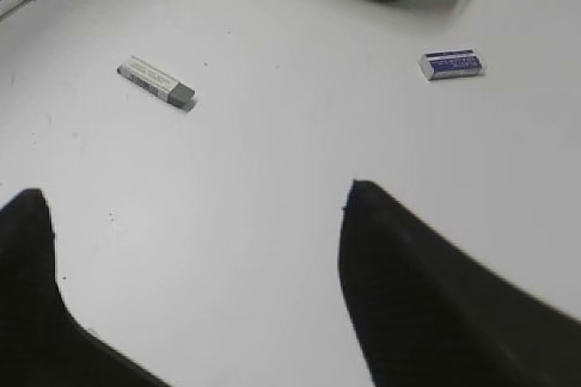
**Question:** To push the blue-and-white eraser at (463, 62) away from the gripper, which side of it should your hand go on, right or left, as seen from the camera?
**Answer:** left

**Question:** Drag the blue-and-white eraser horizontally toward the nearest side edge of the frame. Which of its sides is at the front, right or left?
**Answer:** right

